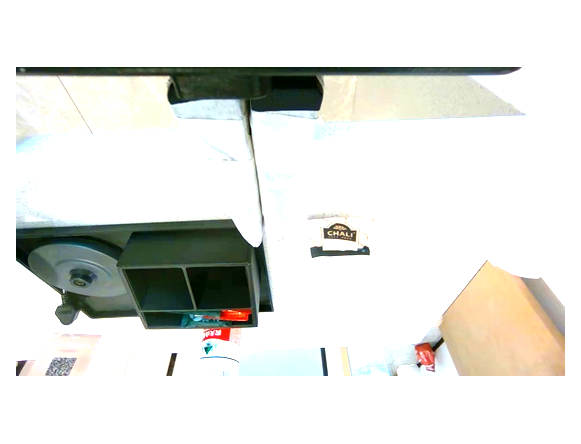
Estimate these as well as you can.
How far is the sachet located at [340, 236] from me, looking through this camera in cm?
Somewhere near 39.2 cm.
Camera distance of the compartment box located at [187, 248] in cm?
I'd say 35.1 cm.
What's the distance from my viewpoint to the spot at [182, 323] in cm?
The camera is 39.7 cm from the spot at [182, 323].
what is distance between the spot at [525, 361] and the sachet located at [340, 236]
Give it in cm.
Around 207.9 cm.
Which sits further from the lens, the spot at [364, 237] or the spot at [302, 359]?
The spot at [302, 359] lies farther out.
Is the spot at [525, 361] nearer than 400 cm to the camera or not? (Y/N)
Y
